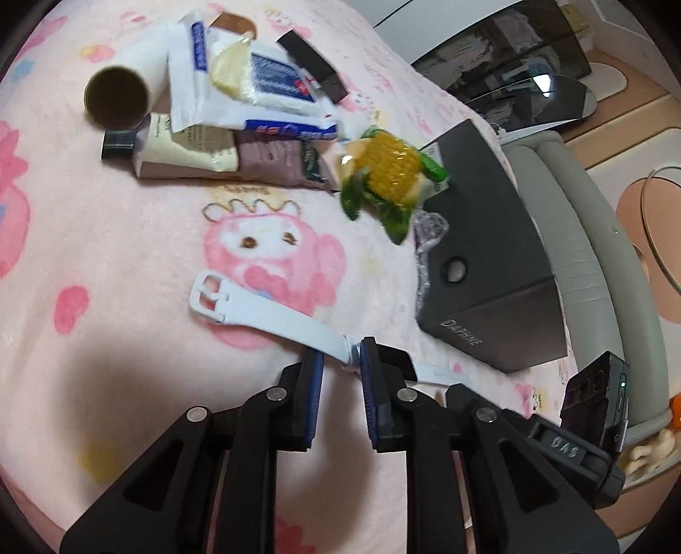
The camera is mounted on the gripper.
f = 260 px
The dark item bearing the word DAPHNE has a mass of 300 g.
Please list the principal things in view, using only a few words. Blanket, strap, tubes, packet, yellow-and-green item, dark box, gripper
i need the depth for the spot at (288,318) Around 4 in.
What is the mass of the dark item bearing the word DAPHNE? The mass of the item is 300 g.
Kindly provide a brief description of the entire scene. A black gripper holds a pale strap with a buckle above a pink blanket printed with cartoon characters. Two squeezable tubes, a white and blue packet, a yellow and green object and a dark box lie further back. Grey padded furniture is visible on the right.
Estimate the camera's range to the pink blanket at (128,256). 3 in or so.
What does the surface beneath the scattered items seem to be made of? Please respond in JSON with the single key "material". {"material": "soft fabric"}
